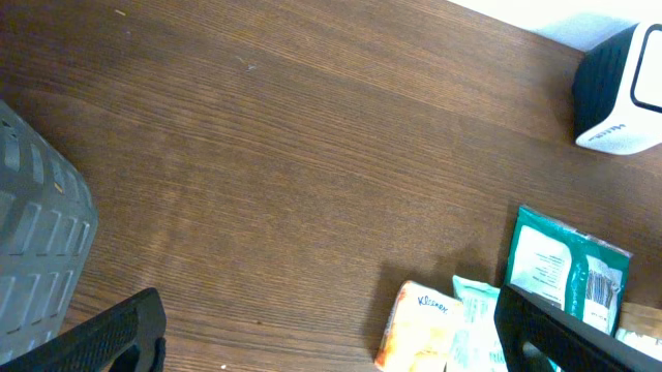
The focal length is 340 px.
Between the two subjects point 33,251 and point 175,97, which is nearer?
point 33,251

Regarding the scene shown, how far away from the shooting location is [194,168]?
0.293 metres

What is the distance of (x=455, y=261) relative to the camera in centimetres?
33.1

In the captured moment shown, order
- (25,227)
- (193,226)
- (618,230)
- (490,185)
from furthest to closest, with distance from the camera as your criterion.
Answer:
(618,230), (490,185), (193,226), (25,227)

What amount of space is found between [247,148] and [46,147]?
143 millimetres

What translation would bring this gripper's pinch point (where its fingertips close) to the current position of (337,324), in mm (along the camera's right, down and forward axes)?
(6, 86, 195)

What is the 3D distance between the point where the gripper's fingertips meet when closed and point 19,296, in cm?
18.3

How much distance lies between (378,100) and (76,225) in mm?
280

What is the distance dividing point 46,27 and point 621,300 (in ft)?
2.007

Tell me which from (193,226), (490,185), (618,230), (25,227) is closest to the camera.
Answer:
(25,227)

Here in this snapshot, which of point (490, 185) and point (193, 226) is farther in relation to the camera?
point (490, 185)

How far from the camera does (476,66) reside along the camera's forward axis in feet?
1.290

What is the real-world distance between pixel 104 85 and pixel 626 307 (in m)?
0.549

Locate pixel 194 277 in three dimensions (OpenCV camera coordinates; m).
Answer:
(-0.112, 0.074, 0.273)

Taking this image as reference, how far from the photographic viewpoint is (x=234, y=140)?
12.08 inches

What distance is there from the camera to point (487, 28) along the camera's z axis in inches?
16.18

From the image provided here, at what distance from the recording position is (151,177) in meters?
0.283

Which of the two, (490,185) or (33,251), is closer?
(33,251)

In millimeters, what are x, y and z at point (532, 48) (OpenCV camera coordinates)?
(253, -176, 421)

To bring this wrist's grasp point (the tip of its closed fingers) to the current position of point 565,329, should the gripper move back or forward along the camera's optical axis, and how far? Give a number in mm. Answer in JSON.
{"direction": "back", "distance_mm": 25}

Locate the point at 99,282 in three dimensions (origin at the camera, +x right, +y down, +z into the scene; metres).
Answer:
(-0.179, 0.074, 0.256)

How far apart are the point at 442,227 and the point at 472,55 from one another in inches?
8.41

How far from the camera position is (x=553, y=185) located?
381 millimetres

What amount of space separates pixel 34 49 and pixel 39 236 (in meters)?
0.203

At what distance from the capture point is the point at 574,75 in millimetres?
427

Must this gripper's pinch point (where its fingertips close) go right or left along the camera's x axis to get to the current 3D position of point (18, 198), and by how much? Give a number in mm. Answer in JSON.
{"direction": "left", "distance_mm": 144}

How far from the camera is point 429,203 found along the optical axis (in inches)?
13.33
